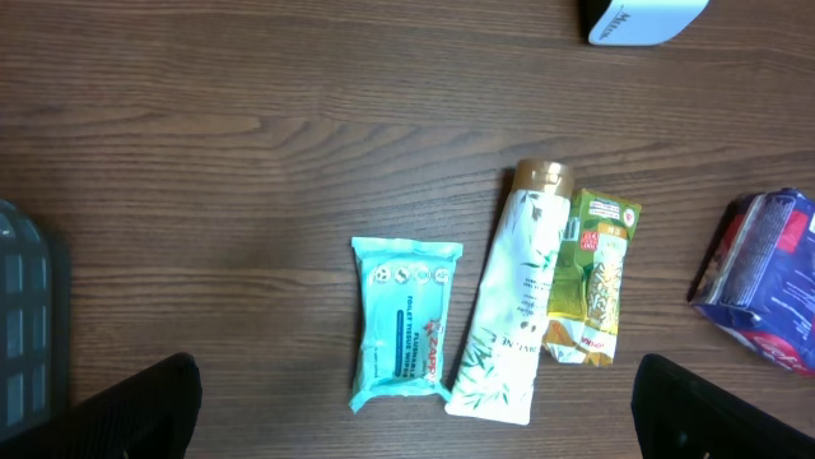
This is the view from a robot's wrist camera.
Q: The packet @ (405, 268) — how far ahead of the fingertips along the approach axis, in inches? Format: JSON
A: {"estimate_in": 7.9}
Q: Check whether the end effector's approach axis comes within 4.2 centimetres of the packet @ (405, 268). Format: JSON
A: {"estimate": false}
